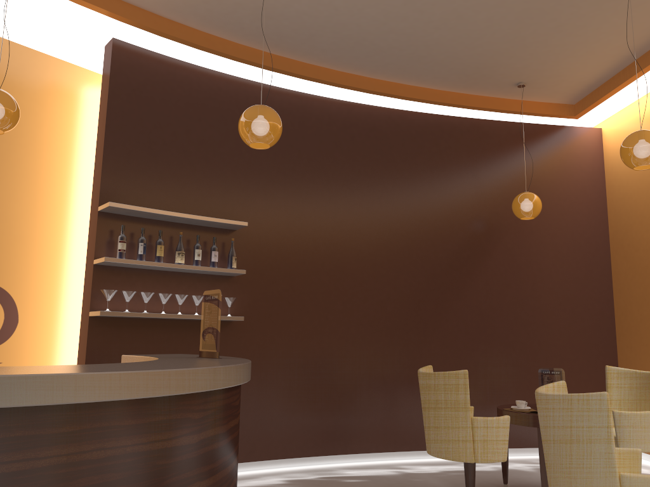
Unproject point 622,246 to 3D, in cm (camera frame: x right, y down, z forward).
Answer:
(336, 4, 636)

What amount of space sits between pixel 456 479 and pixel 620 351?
2.65 m

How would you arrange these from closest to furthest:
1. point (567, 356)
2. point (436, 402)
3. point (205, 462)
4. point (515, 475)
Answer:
point (205, 462) → point (436, 402) → point (515, 475) → point (567, 356)

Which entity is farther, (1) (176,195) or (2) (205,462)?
(1) (176,195)

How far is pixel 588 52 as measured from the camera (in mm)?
5453

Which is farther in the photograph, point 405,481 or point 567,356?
point 567,356

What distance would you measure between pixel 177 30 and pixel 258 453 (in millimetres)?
3918

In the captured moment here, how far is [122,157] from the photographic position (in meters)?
4.86

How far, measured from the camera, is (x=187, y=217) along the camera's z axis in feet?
16.0

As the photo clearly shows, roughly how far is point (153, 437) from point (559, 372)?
368 centimetres

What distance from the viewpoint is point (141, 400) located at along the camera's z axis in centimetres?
213

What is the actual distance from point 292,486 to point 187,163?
3000mm

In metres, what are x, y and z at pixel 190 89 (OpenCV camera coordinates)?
(-1.27, -1.46, 5.34)

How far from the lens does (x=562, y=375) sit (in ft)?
15.4

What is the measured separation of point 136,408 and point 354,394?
3.82m

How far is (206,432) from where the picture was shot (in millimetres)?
2456

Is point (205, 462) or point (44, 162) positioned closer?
point (205, 462)

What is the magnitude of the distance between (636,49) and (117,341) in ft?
17.9

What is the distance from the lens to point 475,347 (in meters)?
6.13

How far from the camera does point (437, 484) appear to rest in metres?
4.85

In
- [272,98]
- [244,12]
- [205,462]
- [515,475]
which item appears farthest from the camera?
[272,98]

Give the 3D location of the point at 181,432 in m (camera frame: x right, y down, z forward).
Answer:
(-0.59, 0.77, 2.29)

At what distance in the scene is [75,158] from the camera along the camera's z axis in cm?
534
